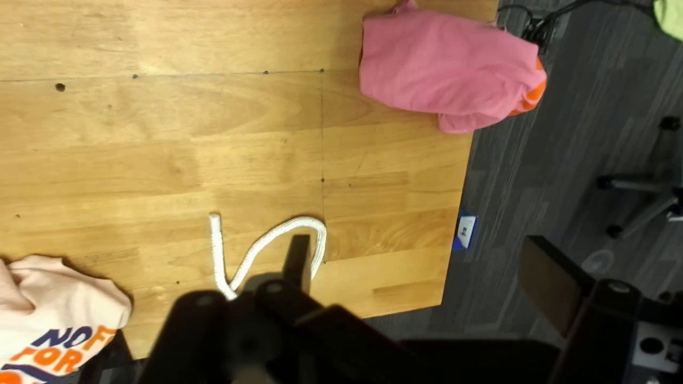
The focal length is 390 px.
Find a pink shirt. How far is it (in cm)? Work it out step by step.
Location: (443, 69)
Opposite edges: (362, 45), (538, 101)
Apparent size = √((538 - 362)² + (101 - 45)²) = 185 px
Physical size ≈ 21.0 cm
Depth = focal length · physical size / apparent size = 390 · 21.0 / 185 = 44.3 cm
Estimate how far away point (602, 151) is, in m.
1.860
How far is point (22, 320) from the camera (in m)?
0.484
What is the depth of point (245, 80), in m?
0.468
